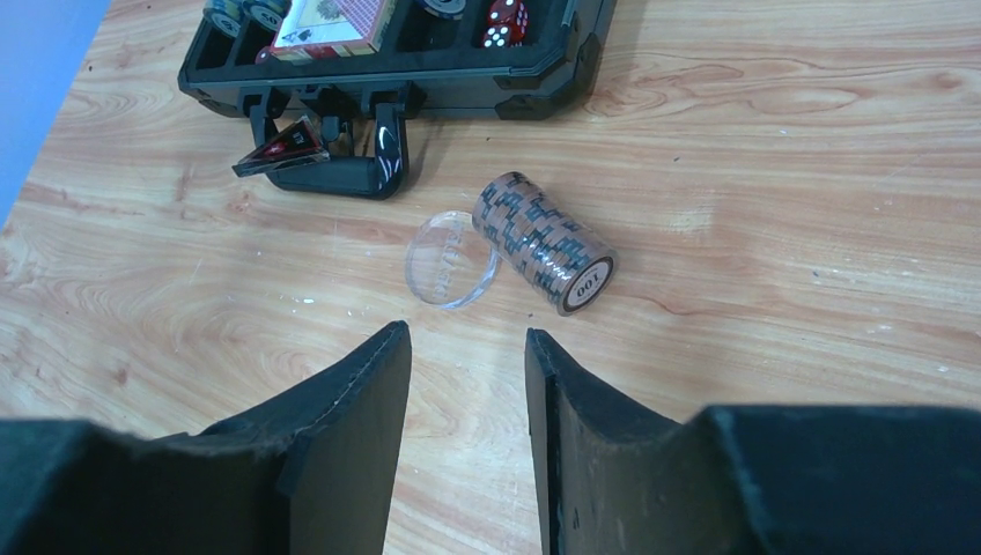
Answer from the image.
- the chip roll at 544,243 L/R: Right
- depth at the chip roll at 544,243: 22.7 centimeters
